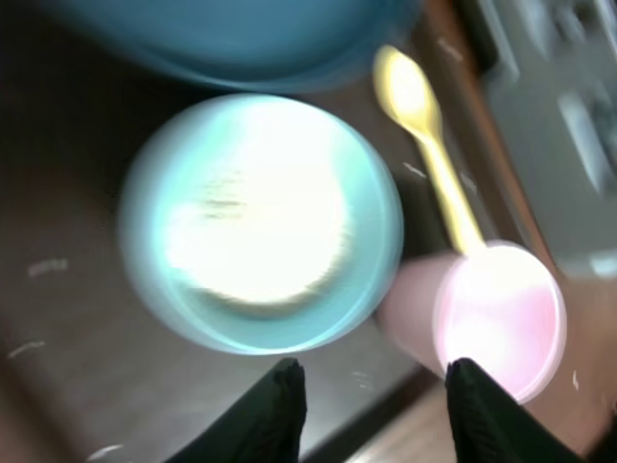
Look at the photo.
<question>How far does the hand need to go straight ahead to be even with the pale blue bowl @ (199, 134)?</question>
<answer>120 mm</answer>
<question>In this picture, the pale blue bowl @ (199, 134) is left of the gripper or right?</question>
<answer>Left</answer>
